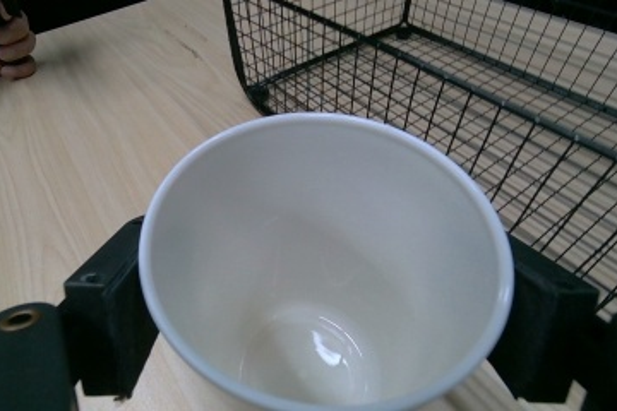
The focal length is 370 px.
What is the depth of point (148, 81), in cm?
37.1
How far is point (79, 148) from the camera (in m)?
0.306
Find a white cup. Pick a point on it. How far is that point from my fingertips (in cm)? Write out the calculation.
Where the fingertips would meet: at (299, 227), depth ≈ 11.2 cm
White cup: at (323, 274), depth ≈ 12.1 cm
Forward = object depth - fingertip depth = 12.1 - 11.2 = 0.9 cm
Right of the fingertips ≈ 0.8 cm
Down from the fingertips ≈ 1.6 cm
Straight-line distance = √(forward² + right² + down²) = √(0.9² + 0.8² + 1.6²) = 2.0 cm
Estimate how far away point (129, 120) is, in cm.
32.7
